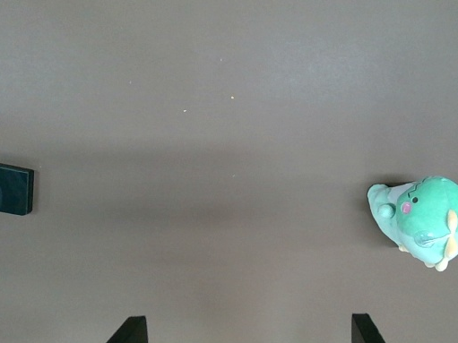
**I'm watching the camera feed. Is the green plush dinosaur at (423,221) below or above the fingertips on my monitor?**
The green plush dinosaur at (423,221) appears above the fingertips in the photo.

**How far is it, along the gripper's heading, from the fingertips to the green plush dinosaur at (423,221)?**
About 0.301 m, forward only.

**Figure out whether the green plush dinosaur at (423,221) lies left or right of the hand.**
Right.

